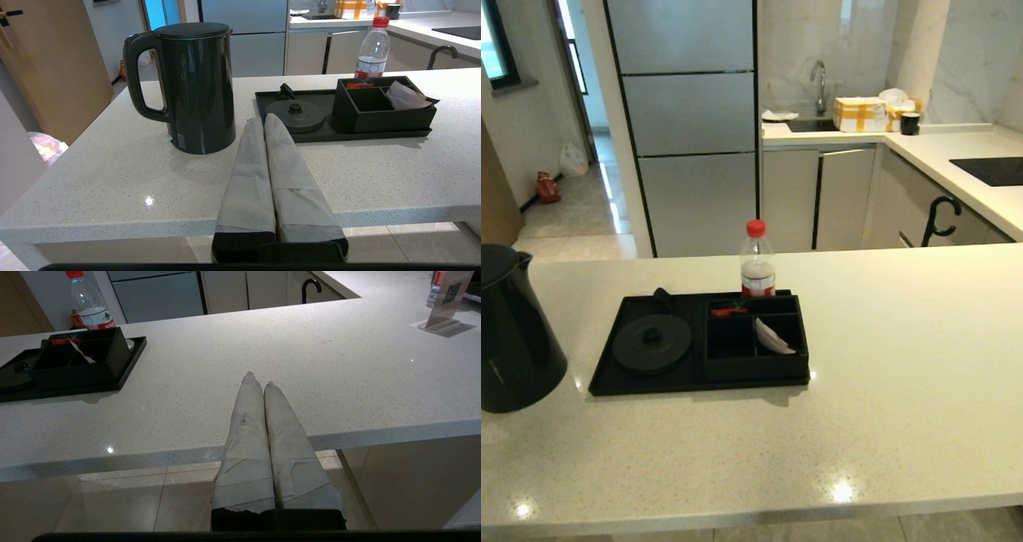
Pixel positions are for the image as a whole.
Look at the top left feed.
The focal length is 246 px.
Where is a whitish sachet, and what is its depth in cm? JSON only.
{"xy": [404, 97], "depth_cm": 50.4}
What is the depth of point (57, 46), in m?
1.92
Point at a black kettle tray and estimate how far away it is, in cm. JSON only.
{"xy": [375, 133], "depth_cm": 51.6}
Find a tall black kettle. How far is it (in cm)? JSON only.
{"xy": [195, 87], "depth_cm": 41.8}
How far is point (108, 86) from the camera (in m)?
2.71
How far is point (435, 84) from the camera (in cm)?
75.4
